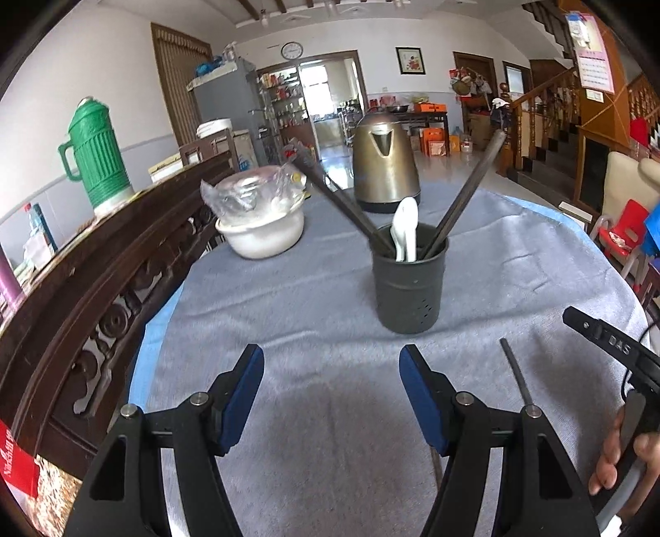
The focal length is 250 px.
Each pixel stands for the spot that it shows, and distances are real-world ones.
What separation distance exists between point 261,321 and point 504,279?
343mm

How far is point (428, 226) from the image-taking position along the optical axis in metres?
0.247

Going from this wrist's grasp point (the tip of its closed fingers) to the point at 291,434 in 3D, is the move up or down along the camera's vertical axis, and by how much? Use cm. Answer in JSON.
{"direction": "down", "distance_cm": 10.3}

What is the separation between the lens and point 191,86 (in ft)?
6.071

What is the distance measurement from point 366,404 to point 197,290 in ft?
1.170

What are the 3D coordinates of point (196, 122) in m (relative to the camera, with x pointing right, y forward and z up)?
(-1.460, 2.081, 1.765)

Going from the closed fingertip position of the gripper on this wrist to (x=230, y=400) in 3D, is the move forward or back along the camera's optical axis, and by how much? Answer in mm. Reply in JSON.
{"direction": "back", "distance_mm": 56}

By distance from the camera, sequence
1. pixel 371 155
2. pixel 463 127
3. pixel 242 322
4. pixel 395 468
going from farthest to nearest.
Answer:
pixel 463 127, pixel 371 155, pixel 242 322, pixel 395 468

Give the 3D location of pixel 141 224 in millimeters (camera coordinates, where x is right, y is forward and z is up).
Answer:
(-359, 377, 113)

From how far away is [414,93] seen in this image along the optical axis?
326.7 cm

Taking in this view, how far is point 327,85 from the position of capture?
3.422 metres

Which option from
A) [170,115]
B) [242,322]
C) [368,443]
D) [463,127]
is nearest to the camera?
[368,443]

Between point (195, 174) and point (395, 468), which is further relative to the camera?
point (195, 174)

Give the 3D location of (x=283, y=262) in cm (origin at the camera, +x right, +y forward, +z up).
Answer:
(-8.0, 43.7, 3.7)

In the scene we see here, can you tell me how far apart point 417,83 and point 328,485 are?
4.927 metres

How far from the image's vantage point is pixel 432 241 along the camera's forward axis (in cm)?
23.2

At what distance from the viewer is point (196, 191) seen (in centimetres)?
57.8

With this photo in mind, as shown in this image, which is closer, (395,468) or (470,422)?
(470,422)

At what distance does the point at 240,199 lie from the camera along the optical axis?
383mm

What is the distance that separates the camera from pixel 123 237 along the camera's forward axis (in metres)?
0.327

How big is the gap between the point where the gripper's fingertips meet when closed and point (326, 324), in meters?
0.174

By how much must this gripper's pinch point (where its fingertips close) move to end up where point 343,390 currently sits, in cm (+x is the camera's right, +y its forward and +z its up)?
(1.4, 9.9, -6.8)

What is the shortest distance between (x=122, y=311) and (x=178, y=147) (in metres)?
2.279

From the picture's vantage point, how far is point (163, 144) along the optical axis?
1607 millimetres

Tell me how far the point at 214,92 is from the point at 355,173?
8.767 feet

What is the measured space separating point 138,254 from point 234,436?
451mm

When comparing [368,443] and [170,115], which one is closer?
[368,443]
